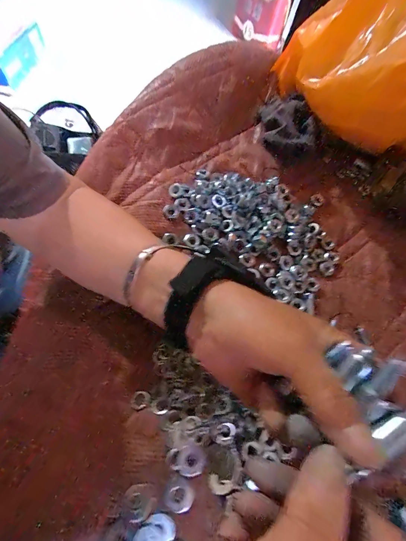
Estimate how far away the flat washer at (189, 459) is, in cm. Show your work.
Endpoints: (191, 444), (191, 478)
True size ≈ 2.7 cm
Size in the image = 478 - 444 = 34 px
Focal length ≈ 260 px
Depth = focal length · true size / size in the image = 260 · 2.7 / 34 = 20.6 cm
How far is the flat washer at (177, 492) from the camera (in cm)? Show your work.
Endpoints: (177, 475), (177, 514)
True size ≈ 3.0 cm
Size in the image = 514 - 475 = 39 px
Depth = focal length · true size / size in the image = 260 · 3.0 / 39 = 20.0 cm
